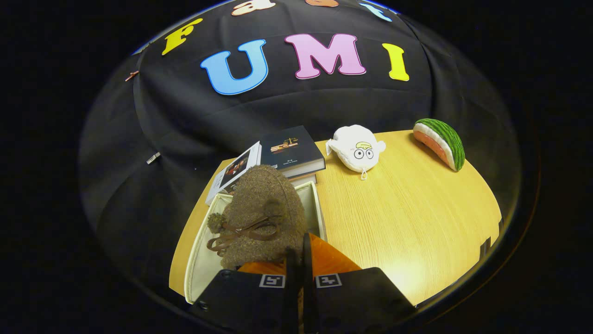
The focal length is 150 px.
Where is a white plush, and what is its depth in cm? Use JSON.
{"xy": [355, 144], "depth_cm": 43.2}
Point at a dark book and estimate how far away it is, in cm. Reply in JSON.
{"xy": [291, 153], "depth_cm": 40.9}
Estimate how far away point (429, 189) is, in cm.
33.8
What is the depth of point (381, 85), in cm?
58.8
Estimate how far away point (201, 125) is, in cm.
63.2
